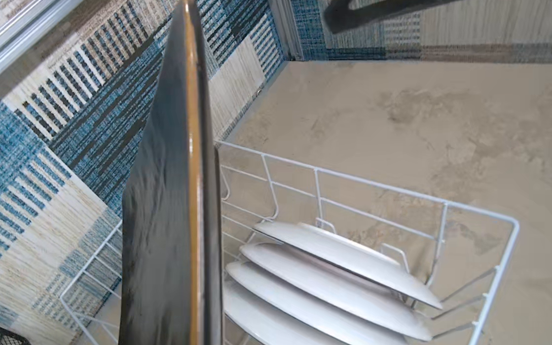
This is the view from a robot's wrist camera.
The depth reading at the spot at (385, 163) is 570mm.
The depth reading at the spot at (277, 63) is 863mm.
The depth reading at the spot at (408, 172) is 546mm.
